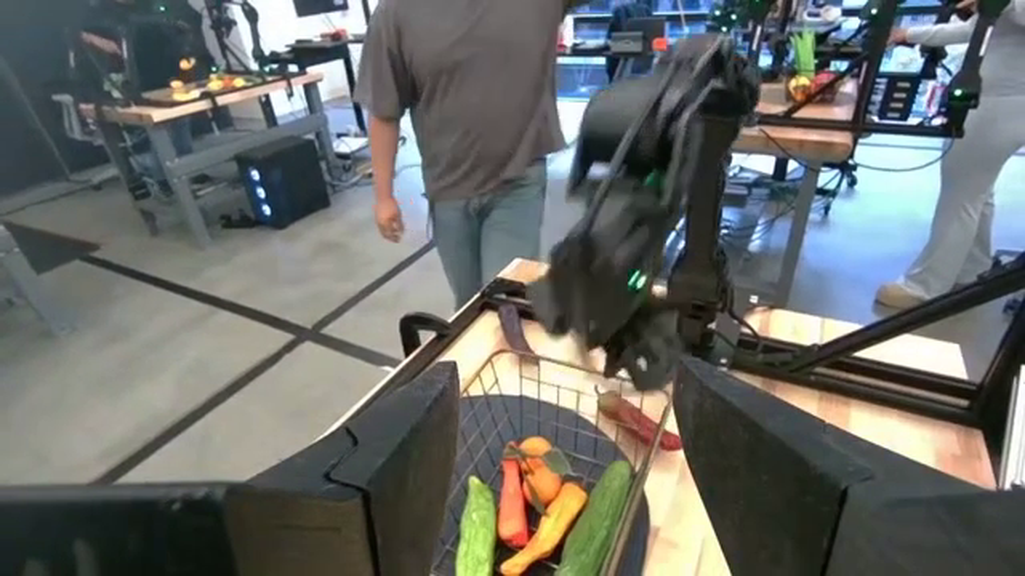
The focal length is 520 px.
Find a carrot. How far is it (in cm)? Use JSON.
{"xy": [514, 533], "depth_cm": 53.6}
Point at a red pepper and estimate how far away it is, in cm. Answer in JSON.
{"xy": [617, 408], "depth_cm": 68.0}
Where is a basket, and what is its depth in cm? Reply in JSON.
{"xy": [532, 392], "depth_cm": 75.7}
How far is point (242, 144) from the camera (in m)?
3.347
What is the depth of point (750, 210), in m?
3.132
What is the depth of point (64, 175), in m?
4.049
